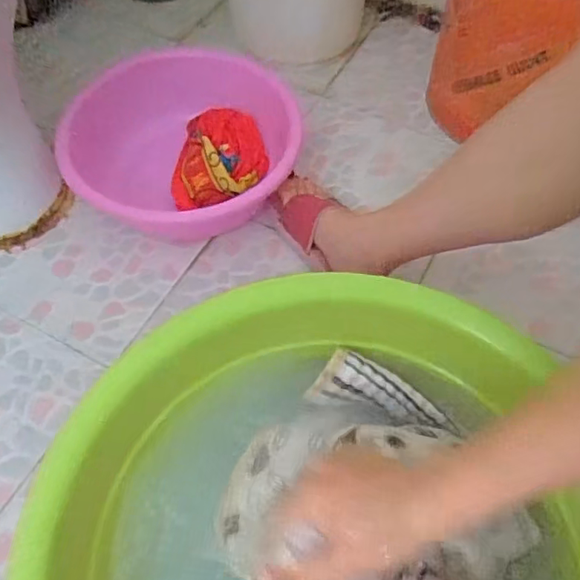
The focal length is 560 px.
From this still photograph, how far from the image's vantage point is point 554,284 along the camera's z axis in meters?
0.792

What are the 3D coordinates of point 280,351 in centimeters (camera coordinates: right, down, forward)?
(-1.0, 6.3, 55.6)

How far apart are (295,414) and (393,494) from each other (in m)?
0.216

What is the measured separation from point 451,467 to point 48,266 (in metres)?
0.616

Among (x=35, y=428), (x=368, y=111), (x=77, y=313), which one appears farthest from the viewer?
(x=368, y=111)

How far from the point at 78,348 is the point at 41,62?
1.952 ft

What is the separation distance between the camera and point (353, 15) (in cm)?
110.4

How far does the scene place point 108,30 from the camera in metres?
1.149

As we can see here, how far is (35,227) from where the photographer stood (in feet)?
2.620

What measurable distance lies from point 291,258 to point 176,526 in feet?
1.359

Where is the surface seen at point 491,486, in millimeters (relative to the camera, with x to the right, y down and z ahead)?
(122, 119, 332)

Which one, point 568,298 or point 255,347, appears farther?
point 568,298

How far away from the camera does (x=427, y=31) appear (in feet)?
3.698

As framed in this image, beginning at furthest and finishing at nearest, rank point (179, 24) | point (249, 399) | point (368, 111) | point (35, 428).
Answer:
point (179, 24)
point (368, 111)
point (35, 428)
point (249, 399)

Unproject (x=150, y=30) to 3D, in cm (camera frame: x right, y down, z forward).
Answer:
(-28.5, -52.7, 116.9)

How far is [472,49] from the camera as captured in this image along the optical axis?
82.5 cm

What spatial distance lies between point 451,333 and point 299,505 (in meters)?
0.254

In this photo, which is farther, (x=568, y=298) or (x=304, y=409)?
(x=568, y=298)

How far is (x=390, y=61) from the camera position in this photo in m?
1.066

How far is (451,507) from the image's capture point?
33.6 centimetres

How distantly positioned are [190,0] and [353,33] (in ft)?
1.078

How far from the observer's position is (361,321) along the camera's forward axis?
0.553 metres
